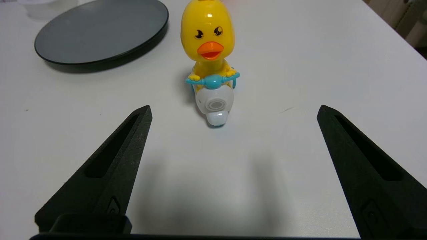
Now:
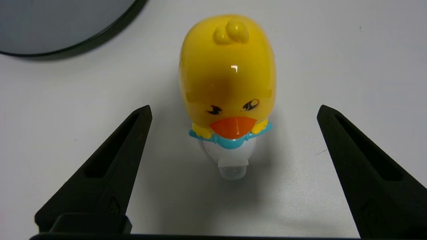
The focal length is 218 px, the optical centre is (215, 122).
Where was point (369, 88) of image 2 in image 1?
[313, 76]
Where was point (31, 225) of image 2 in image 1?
[58, 165]
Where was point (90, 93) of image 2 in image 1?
[116, 88]
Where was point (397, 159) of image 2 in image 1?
[339, 111]
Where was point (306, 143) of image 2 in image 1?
[272, 106]
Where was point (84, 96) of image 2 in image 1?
[111, 90]
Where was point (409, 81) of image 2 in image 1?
[340, 72]
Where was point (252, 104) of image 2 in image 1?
[218, 30]
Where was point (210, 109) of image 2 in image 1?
[197, 33]
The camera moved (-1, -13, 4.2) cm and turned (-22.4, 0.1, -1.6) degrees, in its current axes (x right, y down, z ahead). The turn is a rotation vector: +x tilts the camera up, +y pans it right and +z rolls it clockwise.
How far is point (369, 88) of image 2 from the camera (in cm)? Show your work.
Match in image 1: (313, 76)
Lens distortion: small
With the camera's turn undone = (313, 76) rotated by (22.4, -0.1, 1.6) degrees = (333, -23)
Parallax in y = -23 - 88 = -111 px
Pixels from centre = -23 - 122 = -145 px
Depth = (focal length × move down - pixels from centre × move ahead) / parallax = (218 × (-13) - (-145) × 4.2) / (-111) = (-2834 - (-609)) / (-111) = -2225 / (-111) = 20.0 cm
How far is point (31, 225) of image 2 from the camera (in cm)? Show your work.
Match in image 1: (58, 165)
Lens distortion: small
With the camera's turn undone = (58, 165) rotated by (22.4, -0.1, 1.6) degrees = (57, 74)
Parallax in y = 74 - 225 = -151 px
Pixels from centre = 74 - 122 = -48 px
Depth = (focal length × move down - pixels from centre × move ahead) / parallax = (218 × (-13) - (-48) × 4.2) / (-151) = (-2834 - (-201.6)) / (-151) = -2632.4 / (-151) = 17.4 cm
